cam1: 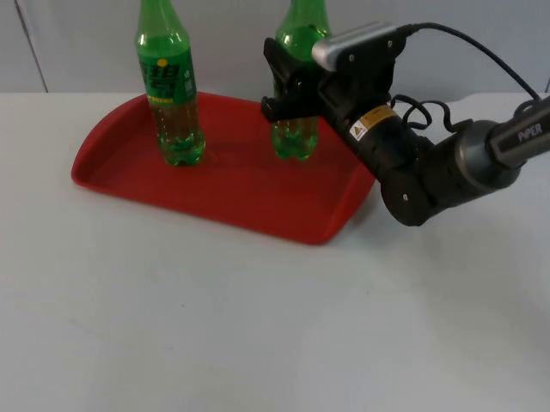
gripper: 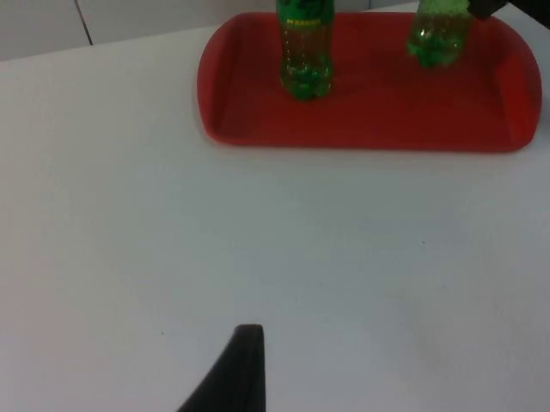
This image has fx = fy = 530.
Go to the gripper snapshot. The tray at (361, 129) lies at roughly 58.3cm from the camera.
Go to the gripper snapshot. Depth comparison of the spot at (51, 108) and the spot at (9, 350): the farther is the spot at (51, 108).
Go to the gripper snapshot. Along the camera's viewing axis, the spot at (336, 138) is 57.5cm out.
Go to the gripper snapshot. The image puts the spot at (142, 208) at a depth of 52.8cm.
